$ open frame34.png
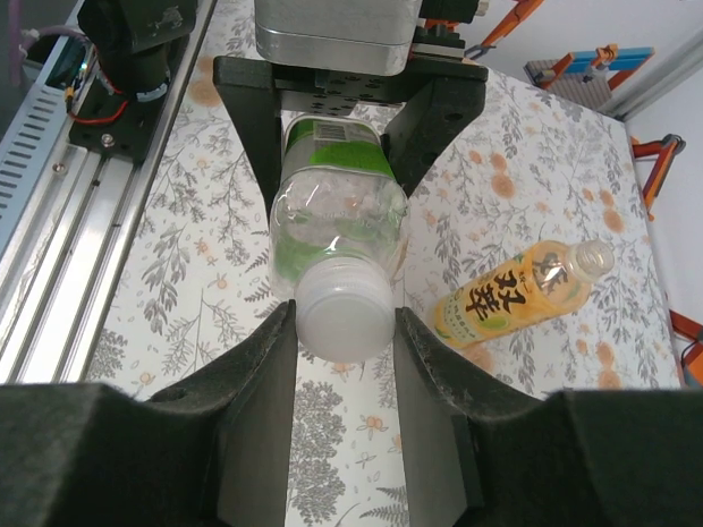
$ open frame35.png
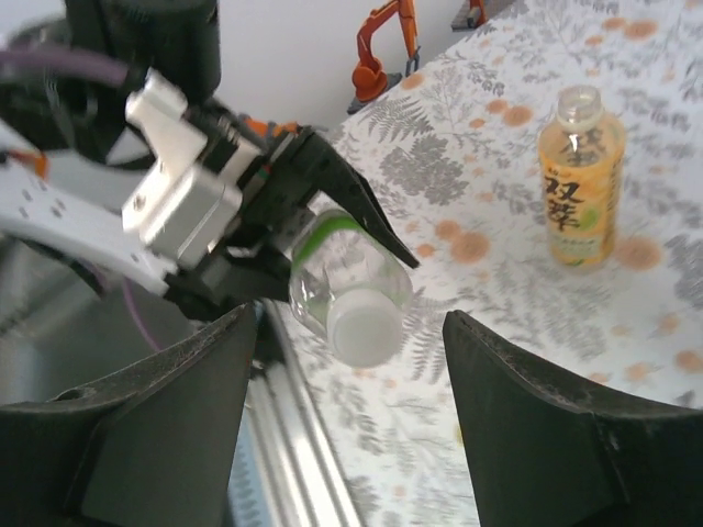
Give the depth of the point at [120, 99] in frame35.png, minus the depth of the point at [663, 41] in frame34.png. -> -49.3 cm
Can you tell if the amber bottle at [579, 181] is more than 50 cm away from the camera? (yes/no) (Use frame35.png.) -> no
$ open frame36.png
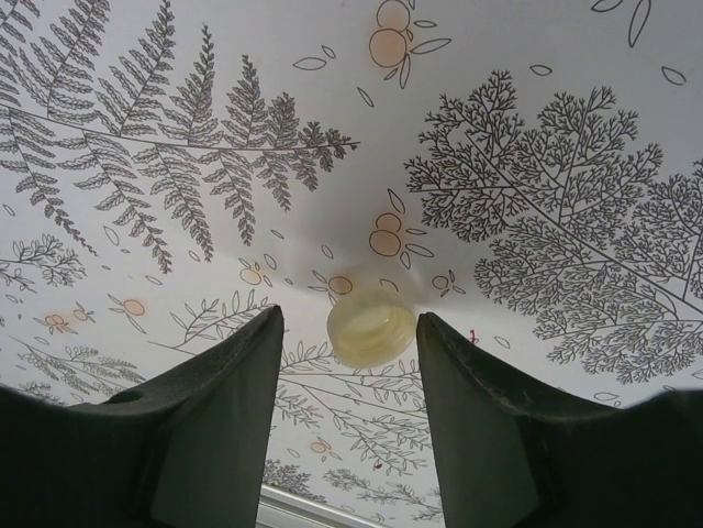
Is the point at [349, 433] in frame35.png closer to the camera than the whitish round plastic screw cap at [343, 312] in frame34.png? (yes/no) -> no
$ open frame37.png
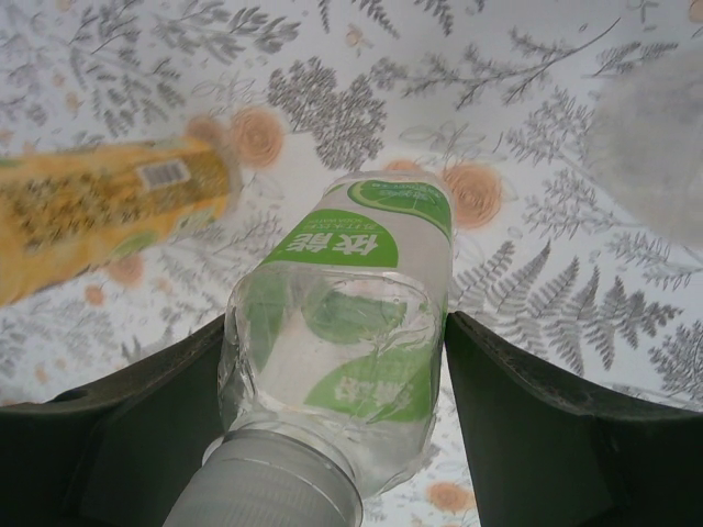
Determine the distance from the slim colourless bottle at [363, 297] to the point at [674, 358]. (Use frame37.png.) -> 24.4 cm
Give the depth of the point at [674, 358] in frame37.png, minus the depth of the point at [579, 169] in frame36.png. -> 13.0 cm
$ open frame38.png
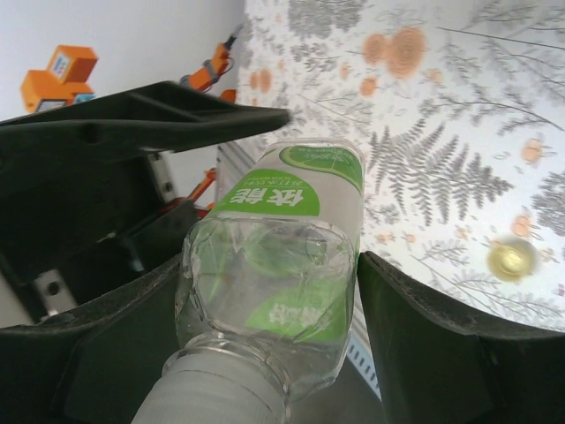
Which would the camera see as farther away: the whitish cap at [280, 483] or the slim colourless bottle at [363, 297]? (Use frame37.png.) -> the slim colourless bottle
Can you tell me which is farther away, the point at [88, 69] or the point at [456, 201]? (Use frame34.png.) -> the point at [456, 201]
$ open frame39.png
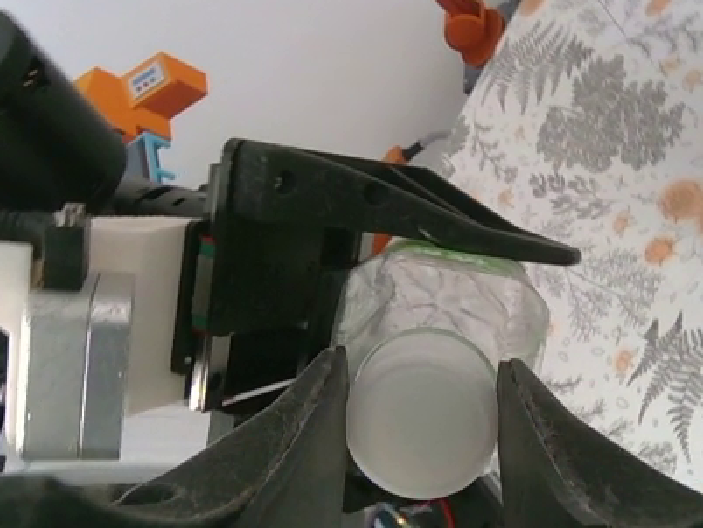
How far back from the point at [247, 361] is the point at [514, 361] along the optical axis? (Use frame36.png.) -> 6.7 cm
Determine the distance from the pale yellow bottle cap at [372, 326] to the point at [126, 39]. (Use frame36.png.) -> 11.6 cm
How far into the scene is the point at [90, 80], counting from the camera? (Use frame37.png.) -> 32.3 cm
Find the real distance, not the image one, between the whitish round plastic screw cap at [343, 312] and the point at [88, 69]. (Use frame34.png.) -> 47.6 cm
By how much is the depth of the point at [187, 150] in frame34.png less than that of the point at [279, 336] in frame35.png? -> 10.3 cm
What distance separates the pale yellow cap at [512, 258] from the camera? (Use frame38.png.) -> 28.3 cm
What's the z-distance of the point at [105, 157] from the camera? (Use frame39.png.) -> 25.7 cm
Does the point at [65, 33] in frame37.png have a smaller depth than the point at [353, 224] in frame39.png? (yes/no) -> no
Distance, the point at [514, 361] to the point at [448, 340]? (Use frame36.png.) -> 6.9 cm
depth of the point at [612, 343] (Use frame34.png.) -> 58.6 cm
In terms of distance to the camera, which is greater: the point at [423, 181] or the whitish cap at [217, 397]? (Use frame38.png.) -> the point at [423, 181]
